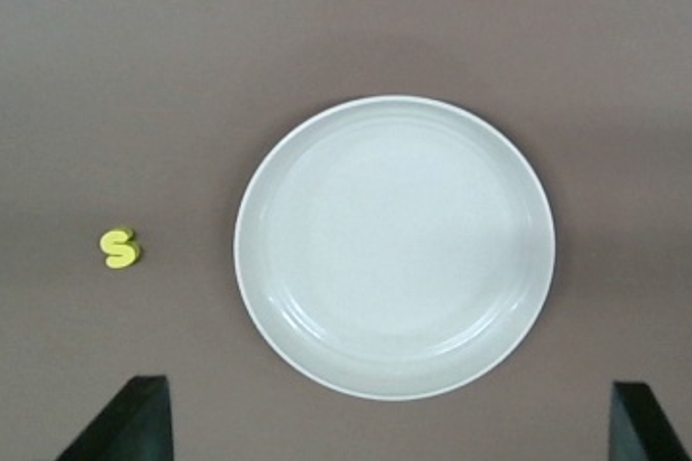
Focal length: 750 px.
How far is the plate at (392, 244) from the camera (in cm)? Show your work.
Real size ~ 19.8 cm
Edges: (234, 247), (554, 247)
Size in the image = 554 - 234 = 320 px
Depth = focal length * real size / size in the image = 750 * 19.8 / 320 = 46.4 cm
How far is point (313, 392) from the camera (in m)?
0.503
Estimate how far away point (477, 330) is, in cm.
48.8
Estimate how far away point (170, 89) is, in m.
0.463
